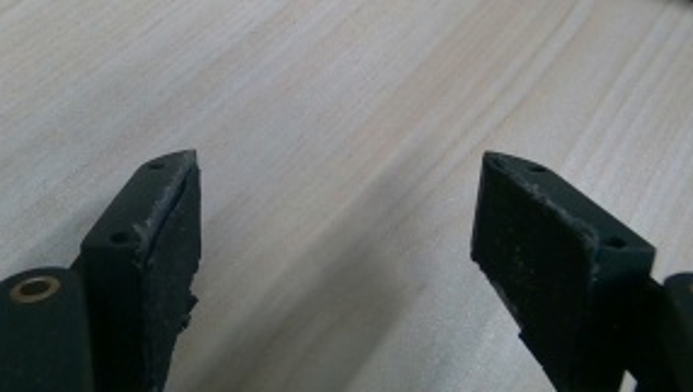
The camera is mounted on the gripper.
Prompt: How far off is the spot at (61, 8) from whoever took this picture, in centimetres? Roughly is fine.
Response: 12

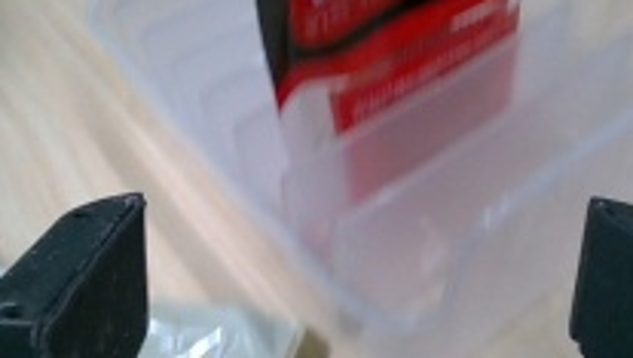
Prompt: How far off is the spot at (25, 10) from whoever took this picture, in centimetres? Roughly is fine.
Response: 40

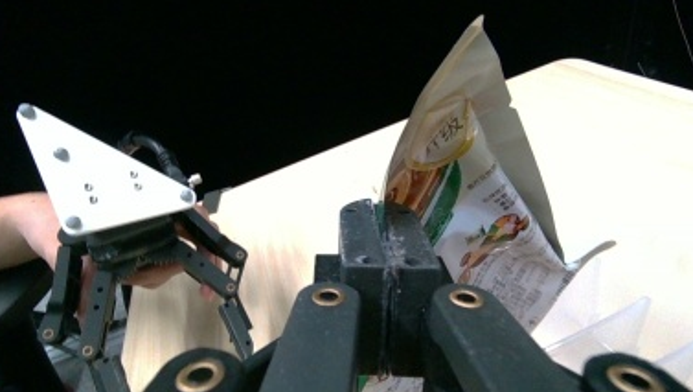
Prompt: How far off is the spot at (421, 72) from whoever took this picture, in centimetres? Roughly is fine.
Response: 110

